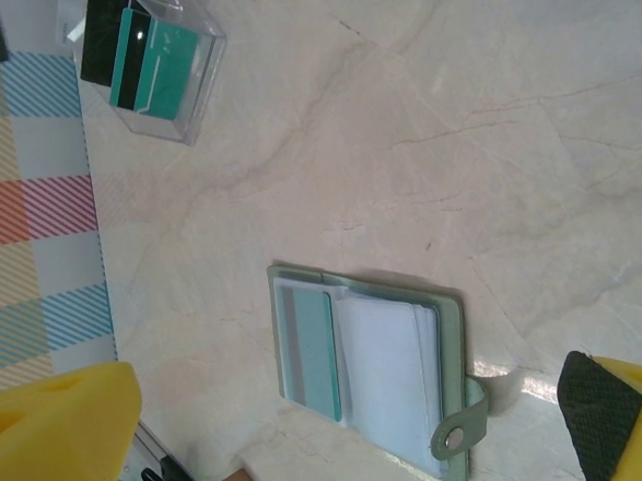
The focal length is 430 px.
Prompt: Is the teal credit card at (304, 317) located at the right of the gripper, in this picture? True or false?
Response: False.

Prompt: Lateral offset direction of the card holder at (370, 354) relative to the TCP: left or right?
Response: Pretty sure it's right.

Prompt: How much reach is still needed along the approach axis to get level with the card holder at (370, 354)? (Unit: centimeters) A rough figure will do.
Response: 12 centimeters.

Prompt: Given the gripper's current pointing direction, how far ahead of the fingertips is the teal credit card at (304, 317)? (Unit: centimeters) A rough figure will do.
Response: About 16 centimeters.

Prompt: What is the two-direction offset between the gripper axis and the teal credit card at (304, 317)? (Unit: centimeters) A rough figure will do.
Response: Move 3 centimeters to the left and 11 centimeters down.

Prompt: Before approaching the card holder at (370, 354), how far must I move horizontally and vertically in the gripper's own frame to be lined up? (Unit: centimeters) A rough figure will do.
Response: Aligning the claw with the card holder at (370, 354) in the gripper's frame takes 1 centimeter to the right and 10 centimeters down.

